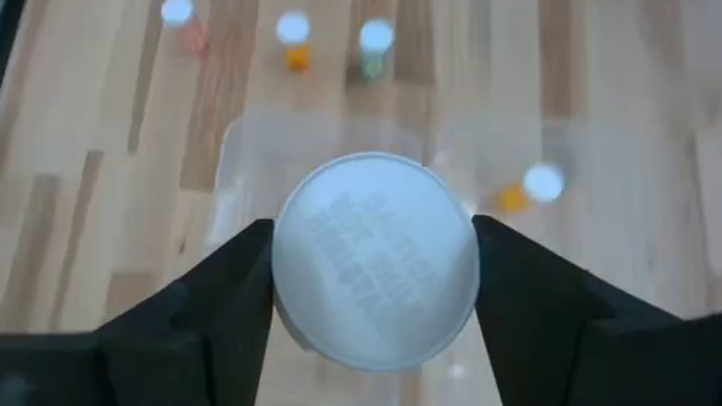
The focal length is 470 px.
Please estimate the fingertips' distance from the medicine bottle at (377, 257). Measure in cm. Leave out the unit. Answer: 1.5
